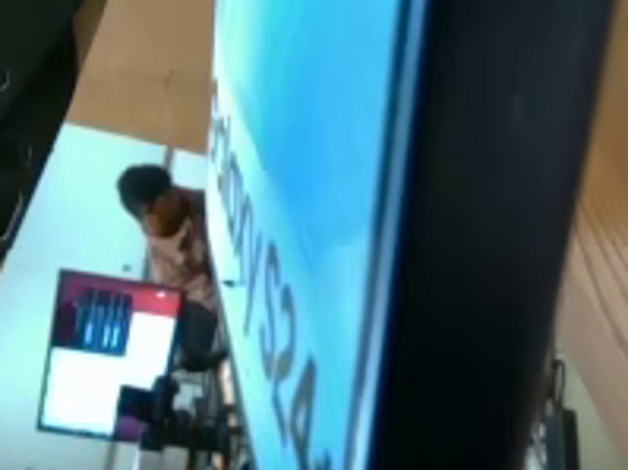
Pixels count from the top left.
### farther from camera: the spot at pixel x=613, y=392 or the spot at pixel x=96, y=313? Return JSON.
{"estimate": "spot at pixel x=96, y=313"}

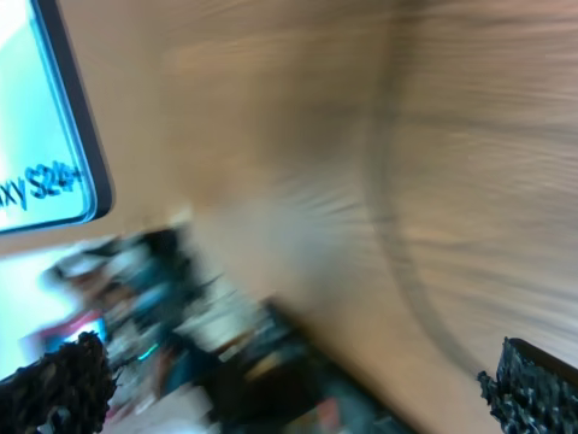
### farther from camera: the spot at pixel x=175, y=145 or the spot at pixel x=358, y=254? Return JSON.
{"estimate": "spot at pixel x=175, y=145"}

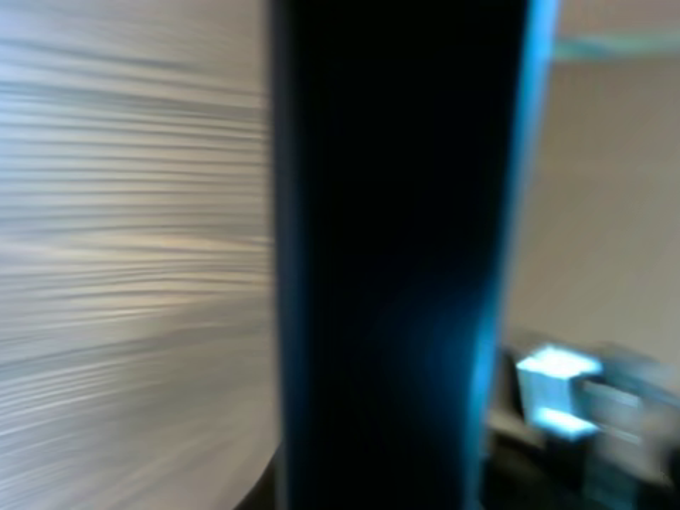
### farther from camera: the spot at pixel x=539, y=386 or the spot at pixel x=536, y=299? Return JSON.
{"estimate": "spot at pixel x=536, y=299"}

